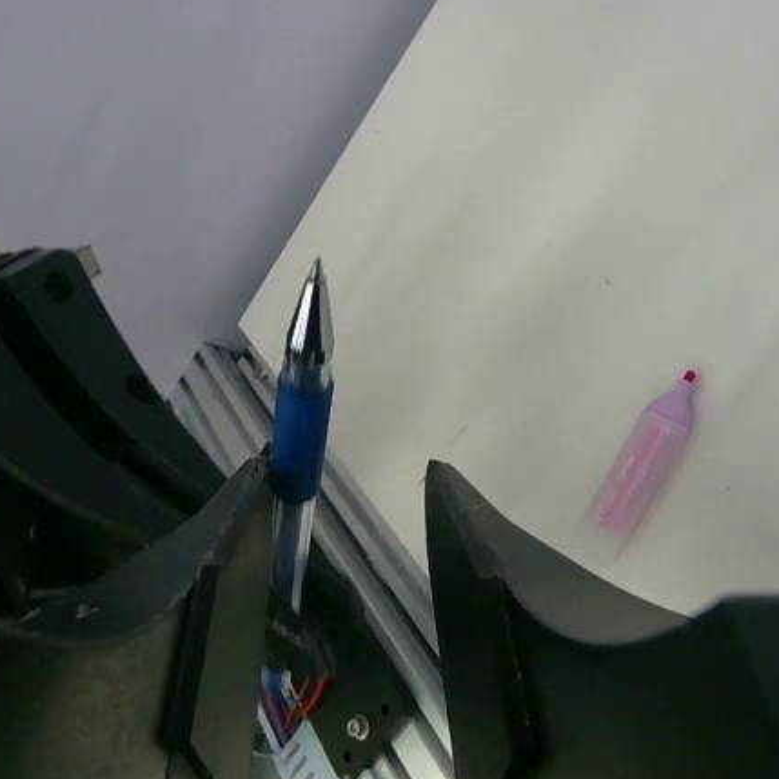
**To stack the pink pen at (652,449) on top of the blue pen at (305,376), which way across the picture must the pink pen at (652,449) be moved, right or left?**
left

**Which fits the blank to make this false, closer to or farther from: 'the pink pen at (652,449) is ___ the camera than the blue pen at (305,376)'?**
closer to

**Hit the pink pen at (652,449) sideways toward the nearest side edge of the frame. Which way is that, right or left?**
right

